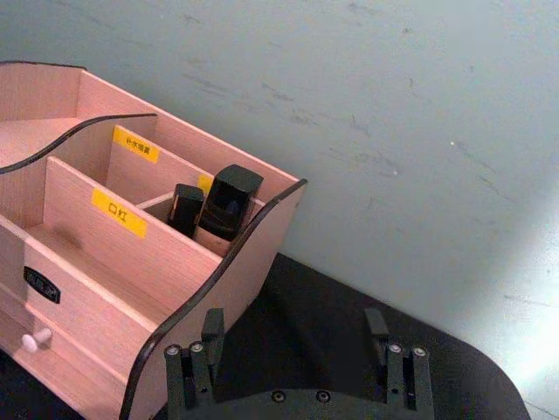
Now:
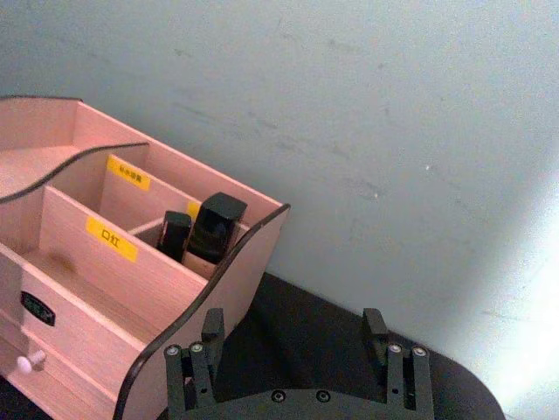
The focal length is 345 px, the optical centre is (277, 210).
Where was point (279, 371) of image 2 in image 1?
[294, 353]
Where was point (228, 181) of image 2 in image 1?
[241, 154]
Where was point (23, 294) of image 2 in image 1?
[26, 269]
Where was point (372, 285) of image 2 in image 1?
[388, 267]
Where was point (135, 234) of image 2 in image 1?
[144, 209]
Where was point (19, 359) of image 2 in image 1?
[24, 337]
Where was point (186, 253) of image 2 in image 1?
[198, 229]
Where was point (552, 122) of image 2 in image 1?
out of view
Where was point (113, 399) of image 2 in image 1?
[123, 381]
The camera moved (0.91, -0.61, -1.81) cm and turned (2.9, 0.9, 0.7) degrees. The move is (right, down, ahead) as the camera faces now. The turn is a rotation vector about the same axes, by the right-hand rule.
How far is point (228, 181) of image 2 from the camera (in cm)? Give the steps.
Same point in image 1: (241, 154)
Lens distortion: small
Without the rotation = (241, 154) rotated by (-2.9, -0.9, -0.7) degrees = (235, 172)
Disparity in y = 172 - 181 = -9 px, too small to triangulate
Estimated depth: about 33.4 cm
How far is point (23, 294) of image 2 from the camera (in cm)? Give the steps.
Same point in image 1: (26, 269)
Lens distortion: small
Without the rotation = (26, 269) rotated by (-2.9, -0.9, -0.7) degrees = (16, 291)
Disparity in x = 16 - 23 = -7 px, too small to triangulate
Estimated depth: about 21.5 cm
